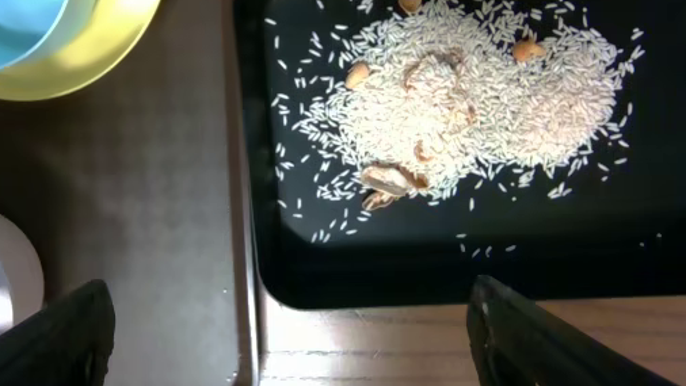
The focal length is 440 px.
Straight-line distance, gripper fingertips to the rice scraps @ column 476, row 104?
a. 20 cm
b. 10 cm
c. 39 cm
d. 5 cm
a. 20 cm
